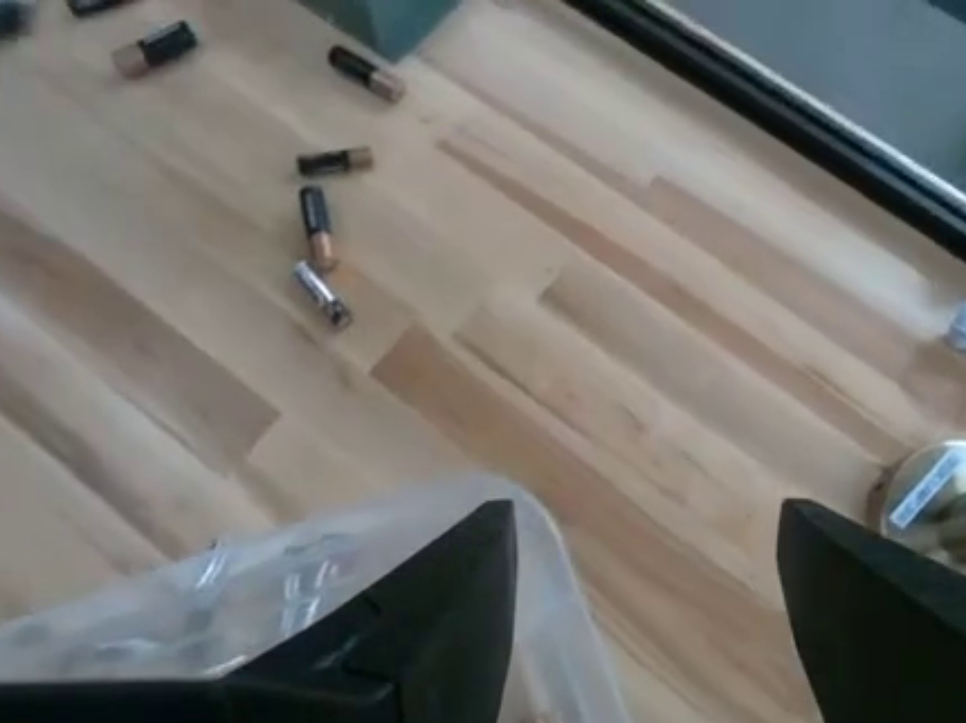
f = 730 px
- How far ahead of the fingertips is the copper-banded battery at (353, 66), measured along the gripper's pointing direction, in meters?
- I'd say 0.393 meters.
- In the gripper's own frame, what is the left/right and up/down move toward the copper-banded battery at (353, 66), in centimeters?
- Move 15.6 centimeters left and 9.5 centimeters up.
